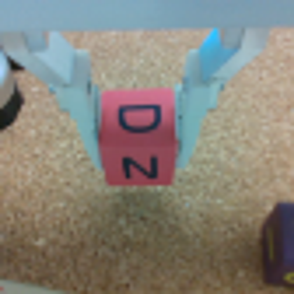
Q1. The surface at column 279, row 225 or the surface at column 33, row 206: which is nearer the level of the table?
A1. the surface at column 33, row 206

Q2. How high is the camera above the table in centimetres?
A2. 21.0 cm

